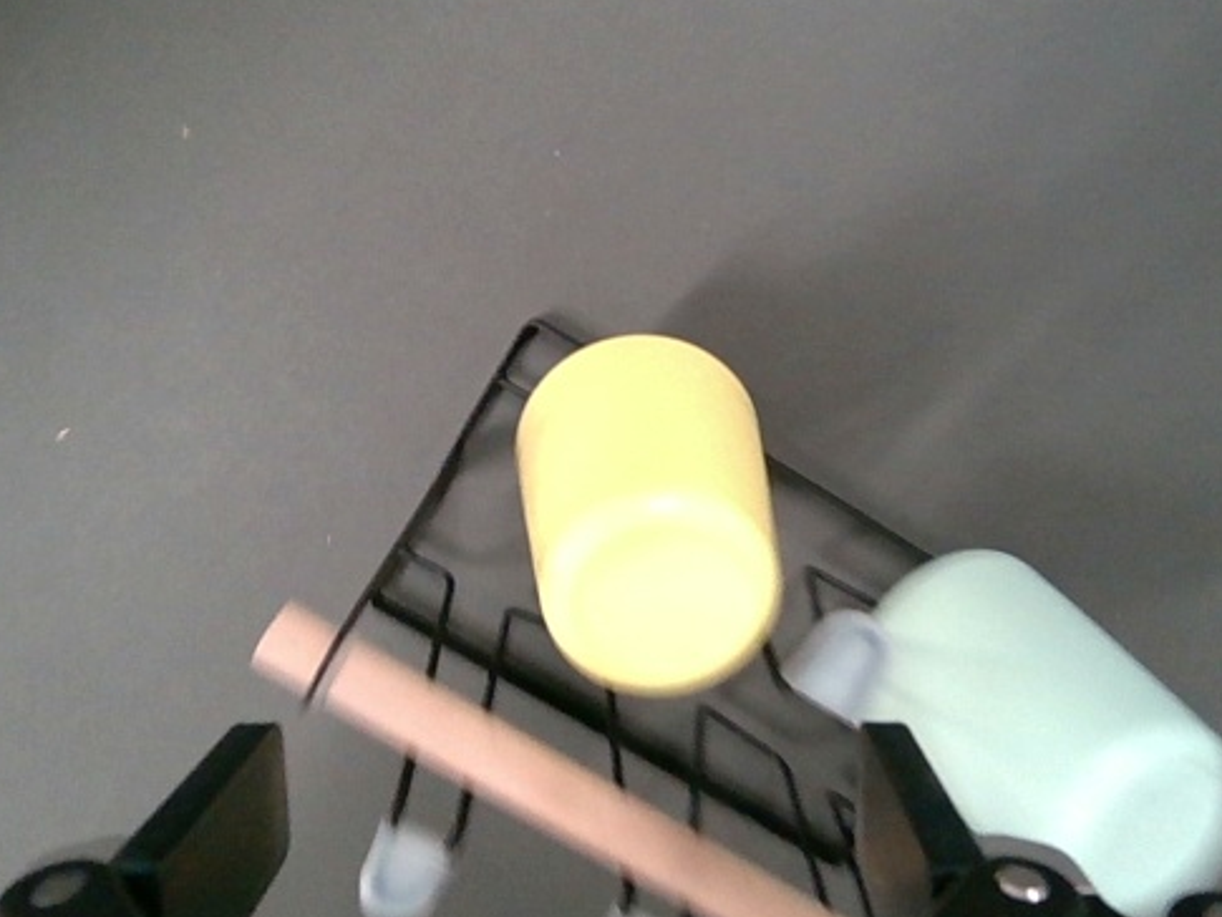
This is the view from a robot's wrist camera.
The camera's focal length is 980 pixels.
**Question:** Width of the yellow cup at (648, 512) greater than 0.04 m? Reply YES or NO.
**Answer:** YES

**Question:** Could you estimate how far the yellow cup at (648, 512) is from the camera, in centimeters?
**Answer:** Roughly 22.1 cm.

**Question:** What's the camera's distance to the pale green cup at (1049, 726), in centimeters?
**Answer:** Its depth is about 24.0 cm.

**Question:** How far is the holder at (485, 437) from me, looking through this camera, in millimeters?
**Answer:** 376 mm or so.

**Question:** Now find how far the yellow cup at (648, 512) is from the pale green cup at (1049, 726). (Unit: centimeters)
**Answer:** 11.6 cm or so.

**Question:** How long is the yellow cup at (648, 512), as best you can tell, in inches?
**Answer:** Looks like 3.8 in.

